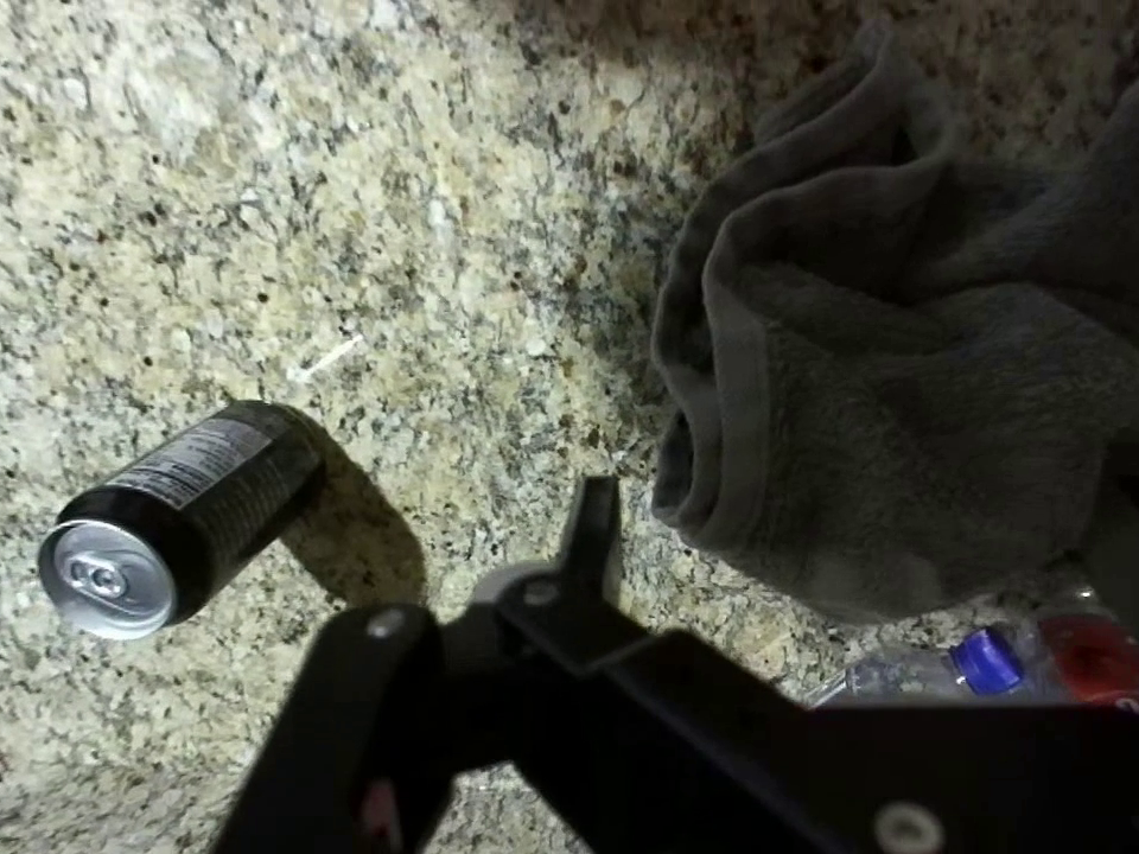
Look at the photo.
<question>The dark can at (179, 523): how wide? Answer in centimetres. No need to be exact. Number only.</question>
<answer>6</answer>
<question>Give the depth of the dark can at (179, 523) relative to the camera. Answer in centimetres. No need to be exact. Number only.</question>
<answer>34</answer>
